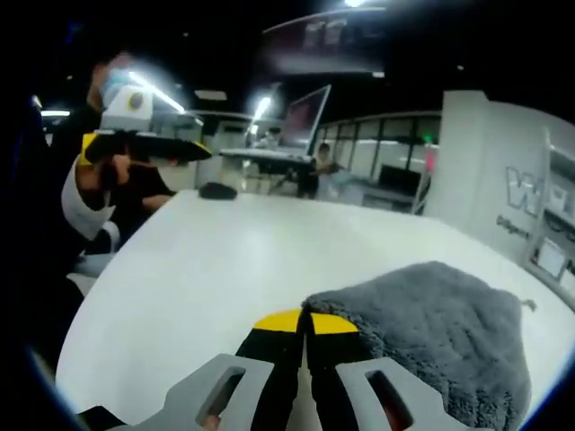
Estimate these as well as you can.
- Is the point at (404, 125) more remote from the camera than the point at (353, 158)? Return a boolean.
- False
- What's the distance between the point at (166, 232) and the point at (353, 158)?
- 497 cm
- I'd like to know which is nearer the camera: the point at (455, 154) or the point at (166, 232).
- The point at (166, 232)
- how far away is the point at (305, 138) from the camera in this shot
- 53 cm
- Is it the point at (444, 204) or the point at (394, 132) that's closer to the camera?
- The point at (444, 204)
